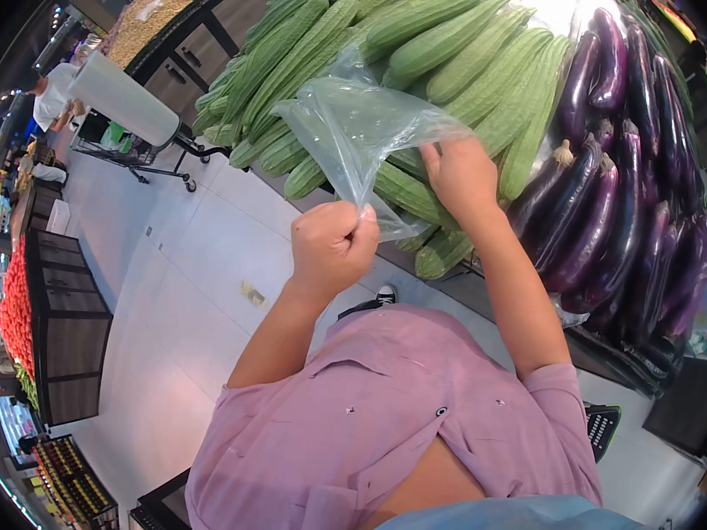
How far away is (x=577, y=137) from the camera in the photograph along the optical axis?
299 mm

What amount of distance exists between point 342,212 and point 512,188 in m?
0.267

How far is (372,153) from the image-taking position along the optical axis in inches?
9.25

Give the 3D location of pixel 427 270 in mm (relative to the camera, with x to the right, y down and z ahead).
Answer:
(114, 9, 407)

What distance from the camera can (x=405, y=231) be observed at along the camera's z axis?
327 mm

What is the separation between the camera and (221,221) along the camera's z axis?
1550 millimetres

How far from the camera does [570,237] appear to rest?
13.57 inches

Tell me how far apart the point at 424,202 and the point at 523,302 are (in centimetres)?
17.4

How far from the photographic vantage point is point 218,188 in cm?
160.0

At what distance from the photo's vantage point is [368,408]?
206mm

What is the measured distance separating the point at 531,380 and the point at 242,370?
1.186 feet

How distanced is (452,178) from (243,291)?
4.661ft

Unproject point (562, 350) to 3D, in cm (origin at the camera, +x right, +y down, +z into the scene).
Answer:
(26.2, 10.7, 25.4)

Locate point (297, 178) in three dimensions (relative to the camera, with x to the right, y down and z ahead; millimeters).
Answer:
(-98, -152, 455)

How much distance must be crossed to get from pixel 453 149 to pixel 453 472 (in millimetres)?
323

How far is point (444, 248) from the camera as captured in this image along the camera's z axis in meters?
0.402

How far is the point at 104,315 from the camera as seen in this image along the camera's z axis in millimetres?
1675
